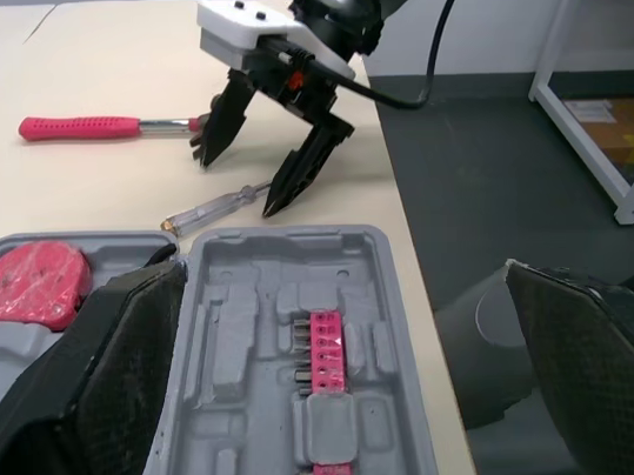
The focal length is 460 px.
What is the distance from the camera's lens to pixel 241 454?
20.6cm

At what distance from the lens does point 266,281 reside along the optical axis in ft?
0.892

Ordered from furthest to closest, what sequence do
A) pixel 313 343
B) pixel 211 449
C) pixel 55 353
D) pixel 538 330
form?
pixel 313 343 → pixel 211 449 → pixel 538 330 → pixel 55 353

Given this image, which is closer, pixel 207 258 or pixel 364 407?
pixel 364 407

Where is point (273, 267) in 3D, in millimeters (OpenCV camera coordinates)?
(-26, 19, 280)

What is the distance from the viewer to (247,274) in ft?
0.904

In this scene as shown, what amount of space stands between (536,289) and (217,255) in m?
0.218

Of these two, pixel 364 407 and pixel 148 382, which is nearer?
pixel 148 382

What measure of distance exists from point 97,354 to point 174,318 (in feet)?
0.102

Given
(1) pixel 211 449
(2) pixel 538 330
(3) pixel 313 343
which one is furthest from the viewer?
(3) pixel 313 343

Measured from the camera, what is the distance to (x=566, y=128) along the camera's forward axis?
1.526 m

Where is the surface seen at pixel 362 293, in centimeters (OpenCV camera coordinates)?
(2.6, 3.2, 26.6)

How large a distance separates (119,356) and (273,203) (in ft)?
0.824

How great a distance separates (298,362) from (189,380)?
53 mm

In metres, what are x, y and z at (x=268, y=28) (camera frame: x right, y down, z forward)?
(-0.026, -0.113, 0.248)

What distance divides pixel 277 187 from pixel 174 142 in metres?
0.125

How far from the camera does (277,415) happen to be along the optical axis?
0.218 meters

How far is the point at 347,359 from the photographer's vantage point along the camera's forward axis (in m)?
0.234

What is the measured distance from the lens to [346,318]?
253 mm

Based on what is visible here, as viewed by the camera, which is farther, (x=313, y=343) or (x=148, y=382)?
(x=313, y=343)

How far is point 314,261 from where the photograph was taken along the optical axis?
0.930 ft

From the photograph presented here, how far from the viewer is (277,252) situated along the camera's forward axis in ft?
0.936

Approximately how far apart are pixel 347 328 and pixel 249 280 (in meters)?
0.066
